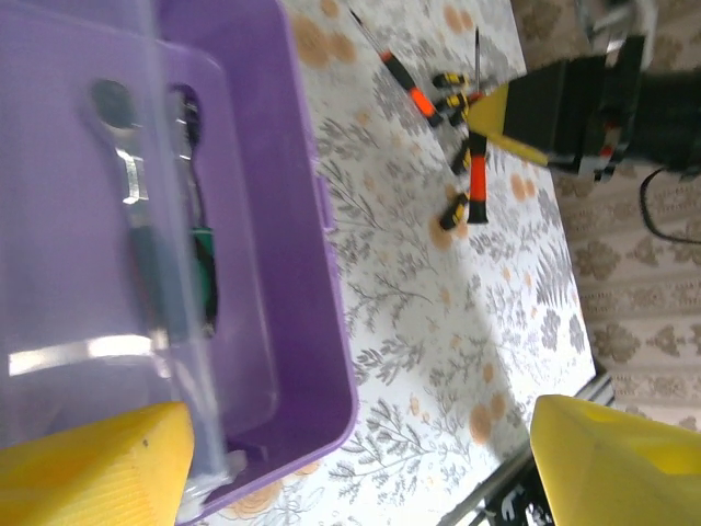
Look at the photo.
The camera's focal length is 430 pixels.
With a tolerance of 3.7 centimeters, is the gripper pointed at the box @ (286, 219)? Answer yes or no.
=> no
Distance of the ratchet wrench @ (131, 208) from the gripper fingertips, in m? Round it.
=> 0.20
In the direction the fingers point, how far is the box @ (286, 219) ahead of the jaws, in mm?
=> 178
